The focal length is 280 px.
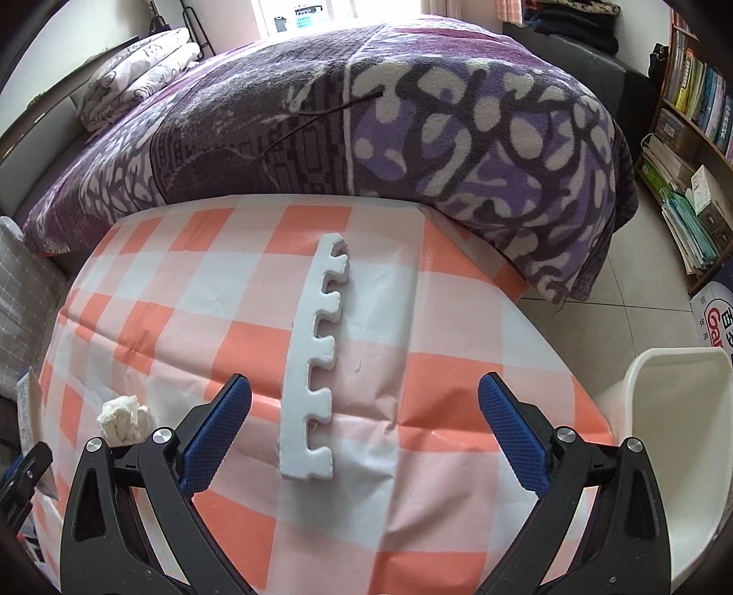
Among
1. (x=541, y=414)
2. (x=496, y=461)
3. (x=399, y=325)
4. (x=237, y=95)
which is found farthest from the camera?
(x=237, y=95)

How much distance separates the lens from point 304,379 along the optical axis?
0.423ft

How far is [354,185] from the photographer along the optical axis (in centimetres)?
24.0

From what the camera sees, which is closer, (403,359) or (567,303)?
(403,359)

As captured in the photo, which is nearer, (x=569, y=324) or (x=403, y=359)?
(x=403, y=359)

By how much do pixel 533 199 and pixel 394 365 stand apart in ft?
0.60

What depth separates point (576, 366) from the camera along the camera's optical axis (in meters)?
0.36

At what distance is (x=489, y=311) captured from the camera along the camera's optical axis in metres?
0.16

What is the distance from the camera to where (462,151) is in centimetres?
20.0

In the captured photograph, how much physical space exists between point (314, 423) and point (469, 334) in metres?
0.10

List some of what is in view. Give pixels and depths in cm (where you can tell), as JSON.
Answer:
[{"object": "white foam strip", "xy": [314, 362], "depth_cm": 13.6}, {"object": "white bin", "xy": [678, 412]}]

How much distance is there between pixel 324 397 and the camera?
0.12 metres

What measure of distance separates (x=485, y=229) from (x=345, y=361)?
0.20 meters

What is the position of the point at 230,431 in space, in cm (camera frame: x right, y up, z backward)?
(-5.1, -5.0, -9.0)

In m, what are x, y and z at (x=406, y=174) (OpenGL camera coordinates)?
(0.034, 0.106, -0.224)

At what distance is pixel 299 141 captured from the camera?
0.22 m

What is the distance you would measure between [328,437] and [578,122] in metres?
0.30

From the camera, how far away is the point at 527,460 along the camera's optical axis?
0.07 m
